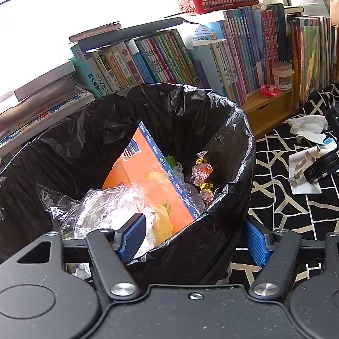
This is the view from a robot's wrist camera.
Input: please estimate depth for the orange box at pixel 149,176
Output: 25.0 cm
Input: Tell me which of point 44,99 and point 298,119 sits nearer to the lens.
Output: point 44,99
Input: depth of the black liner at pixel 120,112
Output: 32.6 cm
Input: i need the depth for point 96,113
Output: 31.8 cm
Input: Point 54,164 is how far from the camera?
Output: 29.2 cm
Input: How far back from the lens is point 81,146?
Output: 31.1 cm
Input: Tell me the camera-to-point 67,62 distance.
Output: 31.6 cm
